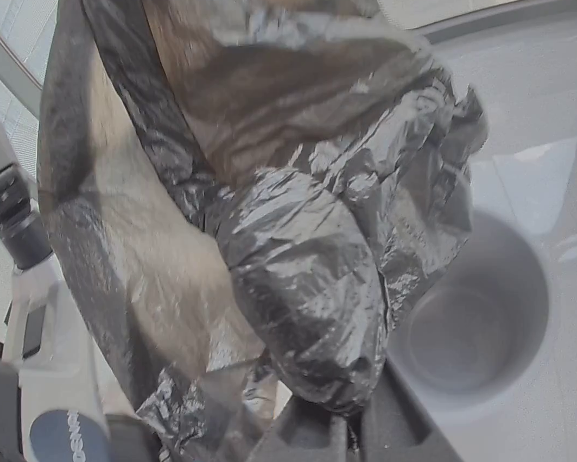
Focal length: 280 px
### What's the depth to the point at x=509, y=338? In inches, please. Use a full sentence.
The point at x=509, y=338 appears at a camera distance of 11.9 in.

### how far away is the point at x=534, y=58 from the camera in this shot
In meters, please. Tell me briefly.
The point at x=534, y=58 sits 0.501 m from the camera.

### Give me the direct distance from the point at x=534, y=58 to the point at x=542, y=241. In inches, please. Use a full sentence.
Measured point to point, the point at x=534, y=58 and the point at x=542, y=241 are 23.5 in apart.

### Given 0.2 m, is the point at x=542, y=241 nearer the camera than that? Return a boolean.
False

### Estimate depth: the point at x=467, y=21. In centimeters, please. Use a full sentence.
Seen from the camera, the point at x=467, y=21 lies at a depth of 67.5 cm.

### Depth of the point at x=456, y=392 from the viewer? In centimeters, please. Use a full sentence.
The camera sees the point at x=456, y=392 at a depth of 32.1 cm.

